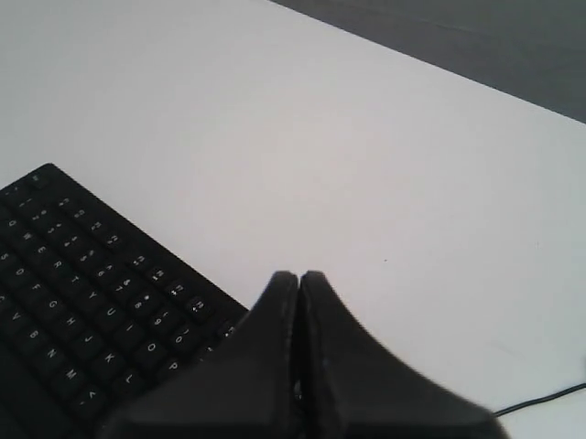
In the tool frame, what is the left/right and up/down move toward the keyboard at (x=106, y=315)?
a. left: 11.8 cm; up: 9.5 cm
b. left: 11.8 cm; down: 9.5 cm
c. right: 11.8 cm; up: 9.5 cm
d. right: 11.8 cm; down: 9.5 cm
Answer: b
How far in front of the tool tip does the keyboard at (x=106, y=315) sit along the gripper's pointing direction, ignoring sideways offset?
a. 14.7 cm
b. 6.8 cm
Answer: a
